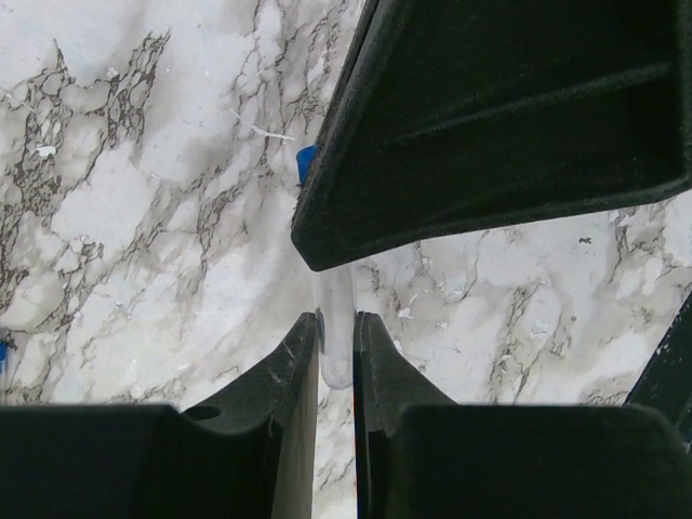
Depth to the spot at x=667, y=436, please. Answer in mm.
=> 32
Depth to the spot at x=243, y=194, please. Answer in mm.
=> 275
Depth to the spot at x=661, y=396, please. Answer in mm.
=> 326
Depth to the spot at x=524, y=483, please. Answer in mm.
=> 30
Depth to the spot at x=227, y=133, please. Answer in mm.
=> 270
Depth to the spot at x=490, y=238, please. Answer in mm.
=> 297
